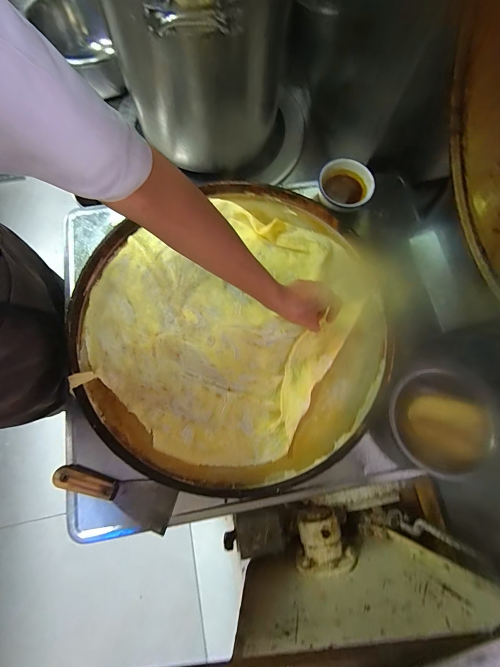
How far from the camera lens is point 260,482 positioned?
1.432 ft

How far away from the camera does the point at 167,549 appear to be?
46.19 inches

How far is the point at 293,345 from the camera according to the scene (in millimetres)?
491

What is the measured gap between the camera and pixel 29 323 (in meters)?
0.45

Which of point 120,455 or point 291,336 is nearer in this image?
point 120,455

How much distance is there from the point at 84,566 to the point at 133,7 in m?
1.64

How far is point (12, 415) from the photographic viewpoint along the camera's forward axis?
495 mm

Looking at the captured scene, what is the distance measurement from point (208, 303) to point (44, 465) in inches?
42.91

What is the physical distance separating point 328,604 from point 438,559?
0.685 feet

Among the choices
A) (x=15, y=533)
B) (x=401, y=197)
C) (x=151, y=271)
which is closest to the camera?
(x=151, y=271)

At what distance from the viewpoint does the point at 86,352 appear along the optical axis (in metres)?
0.48

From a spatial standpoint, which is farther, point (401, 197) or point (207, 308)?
point (401, 197)

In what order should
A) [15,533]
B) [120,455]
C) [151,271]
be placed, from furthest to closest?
[15,533], [151,271], [120,455]

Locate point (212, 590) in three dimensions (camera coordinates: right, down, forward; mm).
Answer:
(-134, 913, 1039)

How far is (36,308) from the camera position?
477 millimetres

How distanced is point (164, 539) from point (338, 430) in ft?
3.67

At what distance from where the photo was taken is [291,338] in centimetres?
49.5

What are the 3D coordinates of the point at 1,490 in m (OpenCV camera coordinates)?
(-0.913, 0.579, 1.077)

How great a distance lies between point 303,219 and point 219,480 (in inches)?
19.02

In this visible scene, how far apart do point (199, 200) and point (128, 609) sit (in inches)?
53.23

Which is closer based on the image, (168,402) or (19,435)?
(168,402)

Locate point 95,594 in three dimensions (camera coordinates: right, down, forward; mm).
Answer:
(-559, 942, 1058)

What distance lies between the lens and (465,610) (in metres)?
0.41
